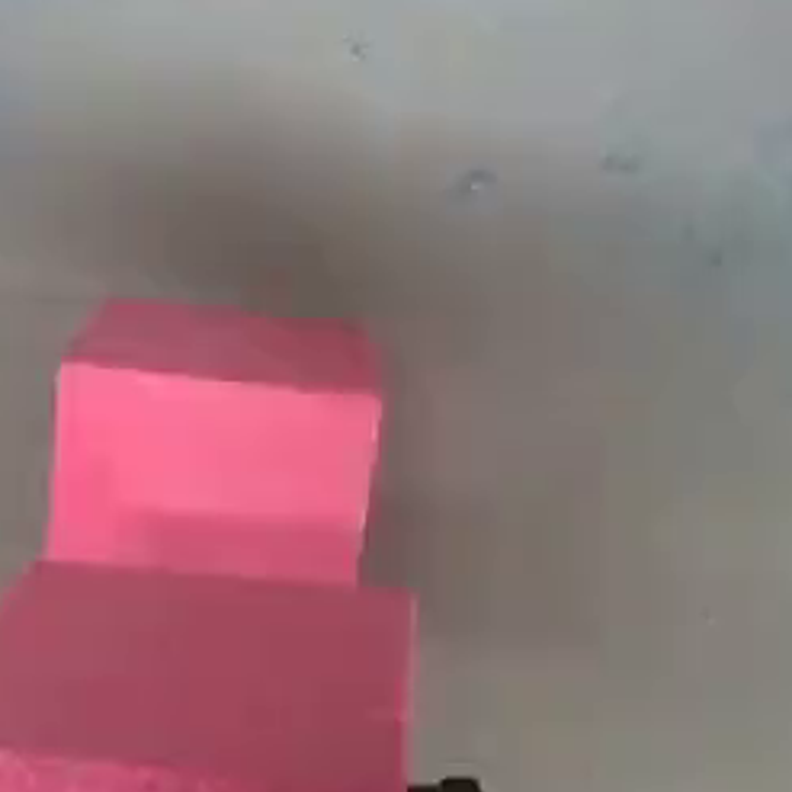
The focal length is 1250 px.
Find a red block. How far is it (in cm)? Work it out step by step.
Location: (216, 434)
Opposite edges: (55, 427), (374, 453)
Size in pixels = √((374 − 55)² + (453 − 427)²) = 320 px
Real size ≈ 6.1 cm
Distance from the camera = focal length × real size / size in pixels = 1250 × 6.1 / 320 = 23.8 cm
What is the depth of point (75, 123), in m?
0.276
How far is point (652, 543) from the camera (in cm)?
30.3
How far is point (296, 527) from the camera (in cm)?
24.0
